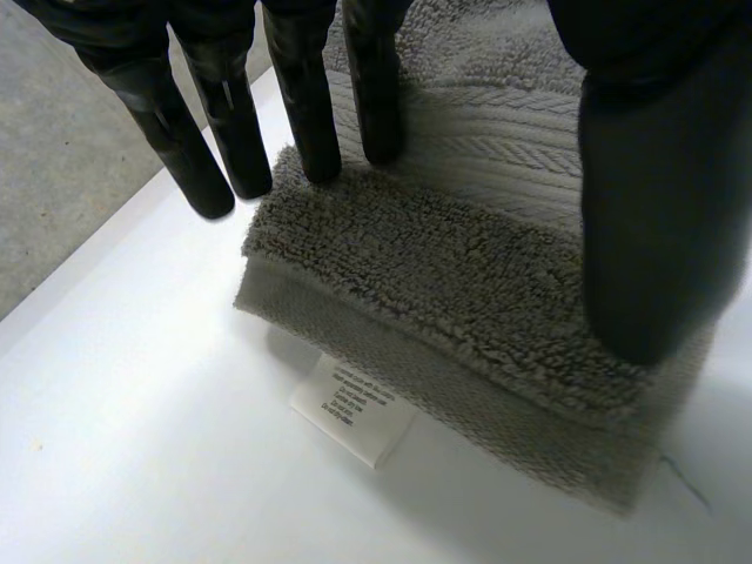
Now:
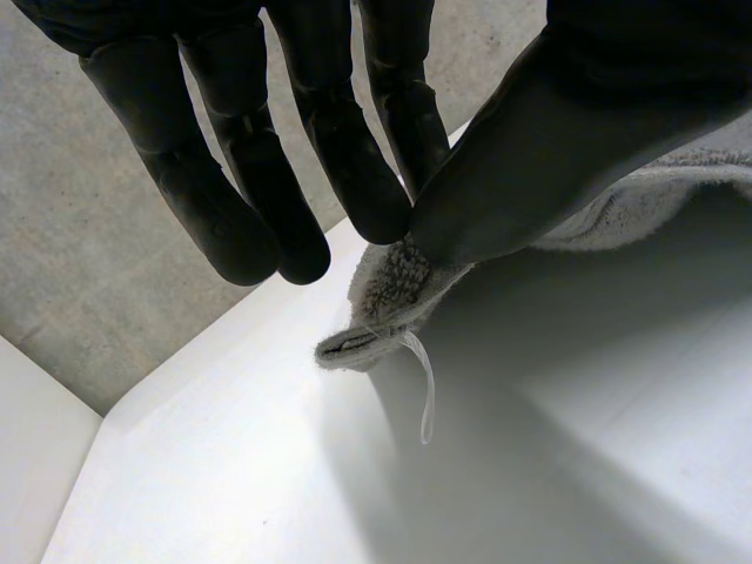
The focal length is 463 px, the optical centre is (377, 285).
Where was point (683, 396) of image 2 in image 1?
[318, 491]
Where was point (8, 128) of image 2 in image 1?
out of view
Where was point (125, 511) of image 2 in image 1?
out of view
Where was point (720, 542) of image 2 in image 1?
out of view
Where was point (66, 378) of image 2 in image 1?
out of view
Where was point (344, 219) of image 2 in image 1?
[96, 231]
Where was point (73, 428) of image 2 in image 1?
out of view
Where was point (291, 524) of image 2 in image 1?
out of view
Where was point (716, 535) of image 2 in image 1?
out of view
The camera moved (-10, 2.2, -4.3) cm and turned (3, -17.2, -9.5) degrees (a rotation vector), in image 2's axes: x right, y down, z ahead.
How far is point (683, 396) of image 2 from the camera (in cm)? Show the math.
Same point in image 1: (318, 491)
Lens distortion: small
Without the rotation = (318, 491) rotated by (-3, 17.2, 9.5) degrees = (421, 519)
Disparity in x = 421 − 683 = -262 px
Pixels from centre = 421 − 377 = 44 px
Depth = (focal length × move right − pixels from centre × move ahead) ÷ disparity = (463 × (-10) − 44 × (-4.3)) ÷ (-262) = (-4630 − (-189.2)) ÷ (-262) = -4440.8 ÷ (-262) = 16.9 cm
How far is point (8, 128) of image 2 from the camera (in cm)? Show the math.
Same point in image 1: out of view, so can't triangulate
Depth ≈ 52.7 cm
